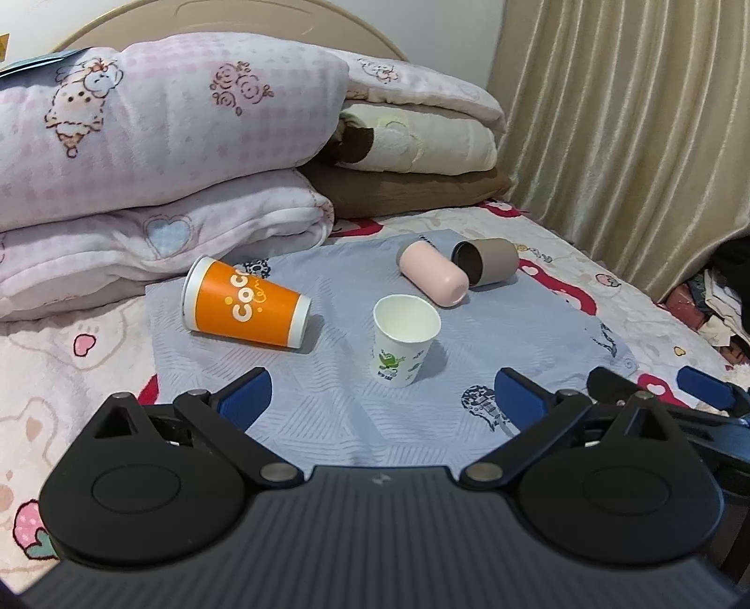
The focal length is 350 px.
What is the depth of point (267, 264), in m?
0.498
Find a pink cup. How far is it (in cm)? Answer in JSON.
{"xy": [433, 274], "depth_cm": 49.8}
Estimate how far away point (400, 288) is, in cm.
53.2
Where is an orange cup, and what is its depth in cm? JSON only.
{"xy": [246, 310], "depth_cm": 34.5}
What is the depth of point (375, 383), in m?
0.367
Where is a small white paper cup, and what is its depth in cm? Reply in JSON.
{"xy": [405, 347], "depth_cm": 31.9}
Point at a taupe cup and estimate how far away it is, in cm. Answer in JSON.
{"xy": [487, 263], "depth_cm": 53.1}
